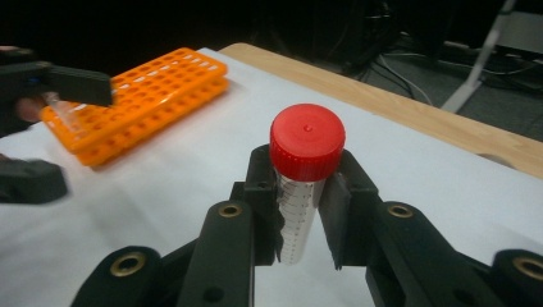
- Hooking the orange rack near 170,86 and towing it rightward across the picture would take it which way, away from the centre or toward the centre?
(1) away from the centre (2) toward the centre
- 2
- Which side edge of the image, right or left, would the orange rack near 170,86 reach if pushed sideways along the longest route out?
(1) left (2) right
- 2
